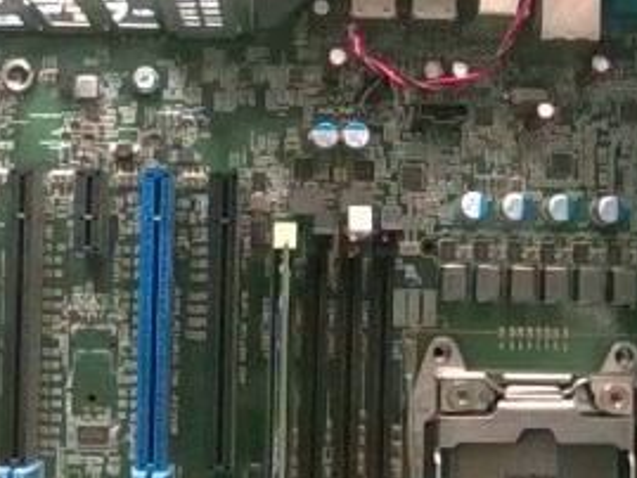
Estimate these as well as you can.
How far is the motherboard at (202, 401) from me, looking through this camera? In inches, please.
11.3 in or so.
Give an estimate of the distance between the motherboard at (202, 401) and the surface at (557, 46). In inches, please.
Roughly 5.9 in in a straight line.
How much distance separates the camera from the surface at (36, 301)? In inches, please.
It's roughly 11.1 in from the lens.
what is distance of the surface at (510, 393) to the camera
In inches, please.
About 11.3 in from the camera.
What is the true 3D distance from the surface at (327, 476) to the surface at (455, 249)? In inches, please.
It's about 3.2 in.
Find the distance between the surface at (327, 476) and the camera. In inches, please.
11.3 in, roughly.
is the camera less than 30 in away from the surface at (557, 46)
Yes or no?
Yes.
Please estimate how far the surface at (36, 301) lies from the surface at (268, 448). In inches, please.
It comes to 3.3 in.
